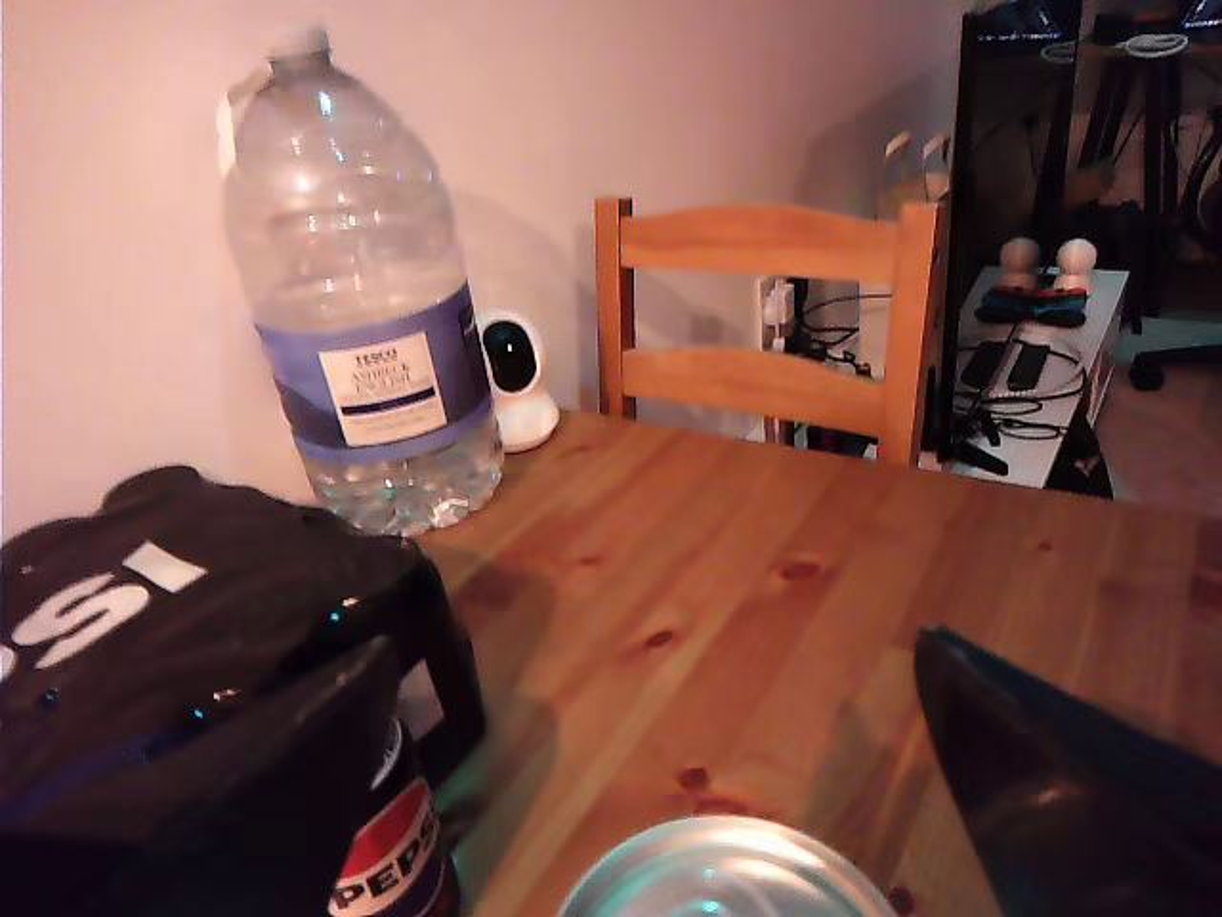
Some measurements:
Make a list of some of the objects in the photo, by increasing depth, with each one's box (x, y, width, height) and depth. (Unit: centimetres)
- metal can: [559, 816, 336, 101]; 13.7 cm
- metal can: [328, 718, 132, 199]; 33.6 cm
- large plastic water bottle: [225, 29, 277, 506]; 55.9 cm
- white security camera: [477, 311, 82, 142]; 73.2 cm
- wooden chair: [596, 199, 349, 265]; 75.4 cm

